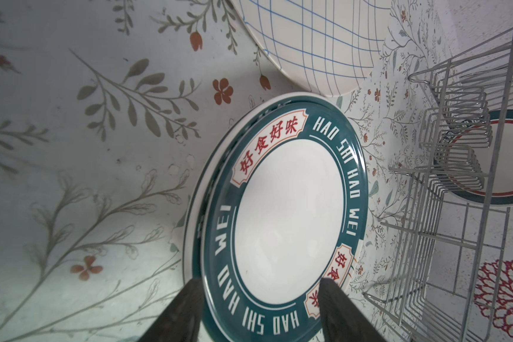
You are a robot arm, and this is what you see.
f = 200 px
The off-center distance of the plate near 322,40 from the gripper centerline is 5.4 cm to the right.
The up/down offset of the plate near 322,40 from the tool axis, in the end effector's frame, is 11.0 cm up.
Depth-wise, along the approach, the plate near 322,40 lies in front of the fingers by 15.5 cm.
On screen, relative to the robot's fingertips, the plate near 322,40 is higher.
